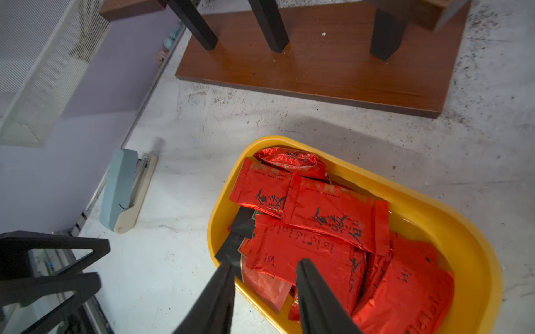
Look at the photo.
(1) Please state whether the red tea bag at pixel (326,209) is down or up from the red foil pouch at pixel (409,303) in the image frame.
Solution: up
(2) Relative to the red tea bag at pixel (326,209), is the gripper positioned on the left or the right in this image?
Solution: left
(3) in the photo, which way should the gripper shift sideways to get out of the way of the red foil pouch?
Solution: left
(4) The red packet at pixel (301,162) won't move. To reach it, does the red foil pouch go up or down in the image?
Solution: up
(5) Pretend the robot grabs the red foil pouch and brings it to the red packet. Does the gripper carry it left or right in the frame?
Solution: left
